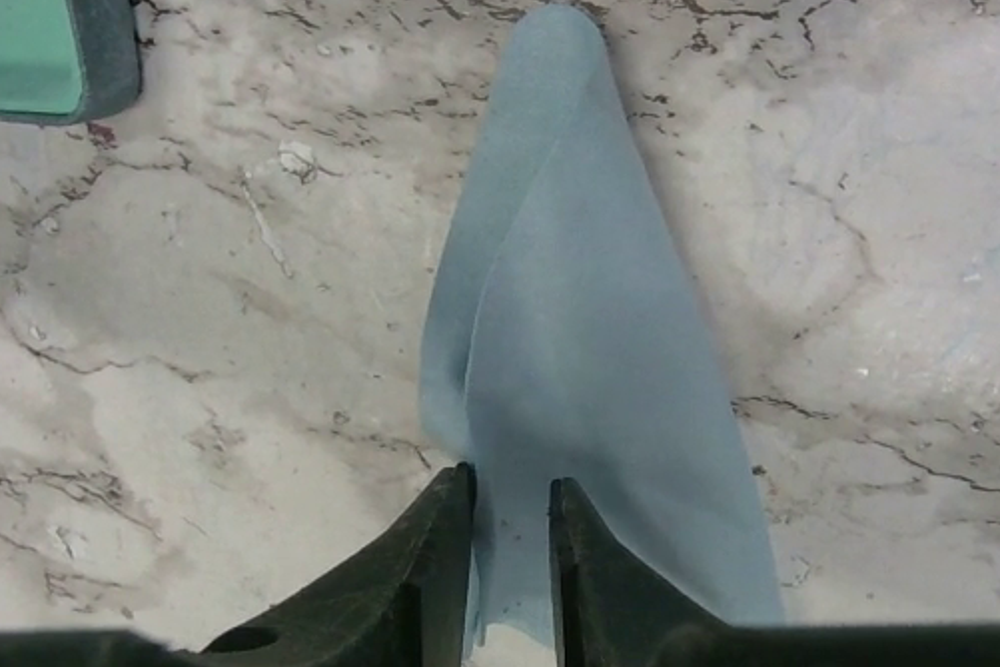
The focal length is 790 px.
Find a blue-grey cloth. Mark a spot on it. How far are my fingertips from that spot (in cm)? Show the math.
Where the fingertips would meet: pixel (508, 496), depth ~ 14.9 cm
Blue-grey cloth: pixel (569, 366), depth ~ 15.5 cm
Ahead = object depth - fingertip depth = 15.5 - 14.9 = 0.6 cm
Right of the fingertips ~ 1.2 cm
Down from the fingertips ~ -2.5 cm
Distance = sqrt(ahead**2 + right**2 + down**2) = sqrt(0.6**2 + 1.2**2 + (-2.5)**2) = 2.8 cm
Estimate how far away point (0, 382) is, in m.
0.200
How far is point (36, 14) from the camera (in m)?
0.152
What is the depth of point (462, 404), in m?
0.166
